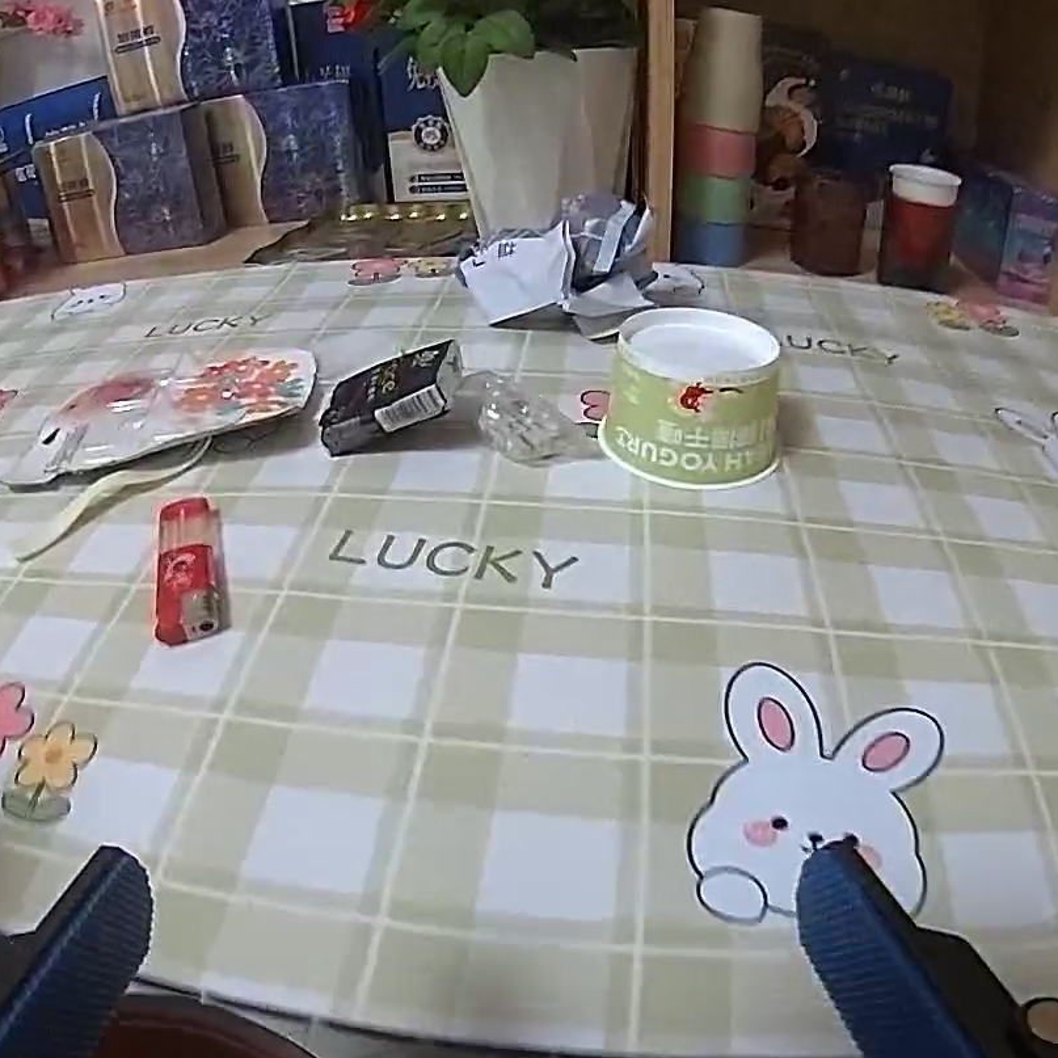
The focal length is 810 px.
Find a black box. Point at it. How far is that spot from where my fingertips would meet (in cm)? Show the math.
Where the fingertips would meet: at (485, 853), depth: about 12.9 cm
Black box: at (392, 395), depth: about 34.3 cm
Forward = object depth - fingertip depth = 34.3 - 12.9 = 21.4 cm
Right of the fingertips: about -3.9 cm
Down from the fingertips: about -14.0 cm
Distance = sqrt(forward^2 + right^2 + down^2) = sqrt(21.4^2 + (-3.9)^2 + (-14.0)^2) = 25.9 cm
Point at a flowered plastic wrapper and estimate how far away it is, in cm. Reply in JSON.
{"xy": [176, 408], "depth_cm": 38.9}
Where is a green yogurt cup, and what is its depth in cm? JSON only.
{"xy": [692, 408], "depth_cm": 31.1}
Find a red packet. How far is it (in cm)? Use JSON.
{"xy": [189, 573], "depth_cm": 28.9}
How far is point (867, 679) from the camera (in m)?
0.247
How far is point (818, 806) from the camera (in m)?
0.214
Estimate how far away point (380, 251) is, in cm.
69.1
